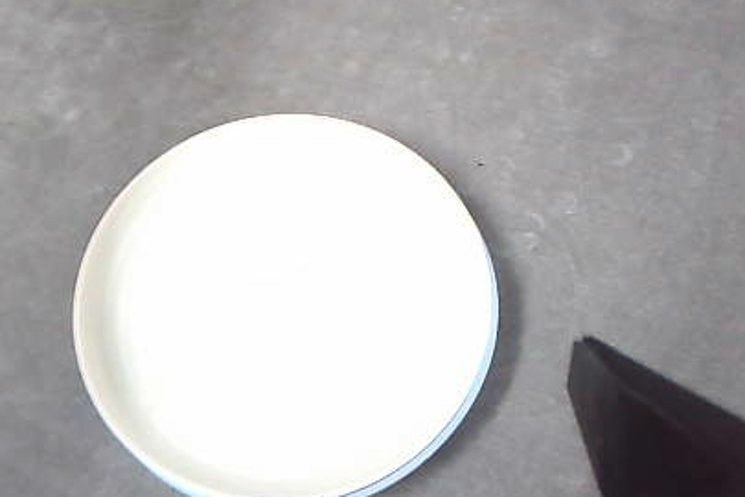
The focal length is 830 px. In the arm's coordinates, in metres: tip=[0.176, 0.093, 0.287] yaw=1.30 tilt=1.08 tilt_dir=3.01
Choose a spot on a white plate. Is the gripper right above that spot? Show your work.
White plate: pixel (286, 308)
Spot straight below the gripper: below the picture
Error right in the picture: about -0.053 m
Error up in the picture: about 0.161 m
Picture right, in the arm's axes = (cos(yaw), sin(yaw)) = (cos(1.30), sin(1.30)) = (0.267, 0.964)
Picture up, in the arm's axes = (-sin(yaw), cos(yaw)) = (-0.964, 0.267)
Move = error right * picture right + error up * picture up = -0.053 * (0.267, 0.964) + 0.161 * (-0.964, 0.267) = (-0.169, -0.008) m
Target = tip + move = (0.176, 0.093) + (-0.169, -0.008) = (0.007, 0.085) m
Length of the move = sqrt((-0.169)^2 + (-0.008)^2) = 0.169 m
Lined up (within 0.02 m)? 0.169 >= 0.02, so no
